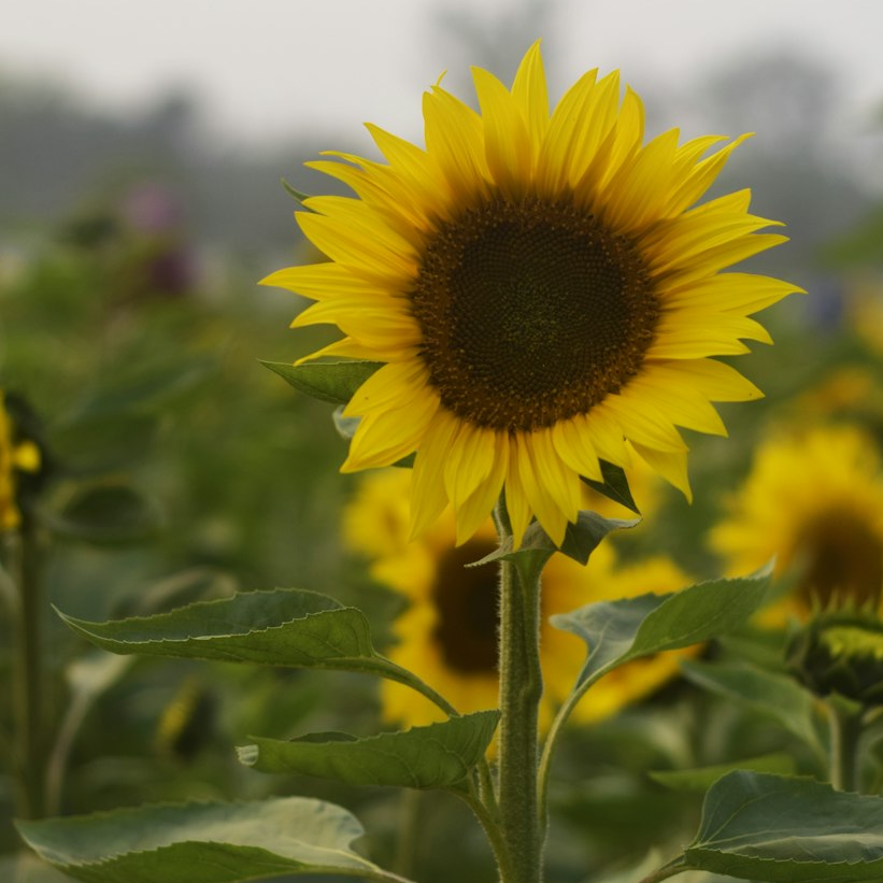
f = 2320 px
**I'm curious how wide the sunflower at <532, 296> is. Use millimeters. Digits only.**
157

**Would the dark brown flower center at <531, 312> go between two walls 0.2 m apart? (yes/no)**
yes

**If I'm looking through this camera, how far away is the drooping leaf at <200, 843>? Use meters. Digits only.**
0.701

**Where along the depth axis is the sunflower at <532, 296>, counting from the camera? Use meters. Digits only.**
0.797

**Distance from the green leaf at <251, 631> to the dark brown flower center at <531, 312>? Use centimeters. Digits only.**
16.6

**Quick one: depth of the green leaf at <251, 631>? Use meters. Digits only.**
0.690

